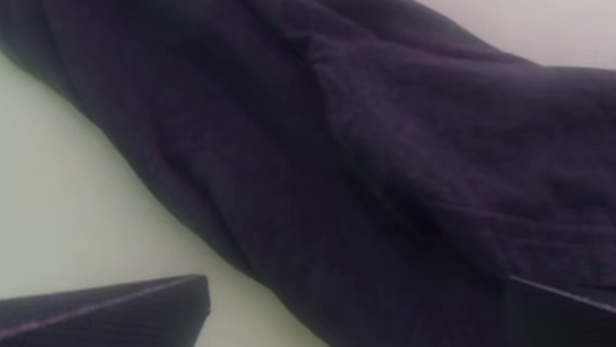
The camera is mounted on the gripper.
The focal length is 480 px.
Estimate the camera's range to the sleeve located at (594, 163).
Estimated at 6.7 in.
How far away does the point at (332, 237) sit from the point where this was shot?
About 8.9 in.
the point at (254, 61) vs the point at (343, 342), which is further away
The point at (254, 61) is the farther one.
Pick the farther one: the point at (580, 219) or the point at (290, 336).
I'd go with the point at (290, 336).
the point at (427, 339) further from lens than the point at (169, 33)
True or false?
false
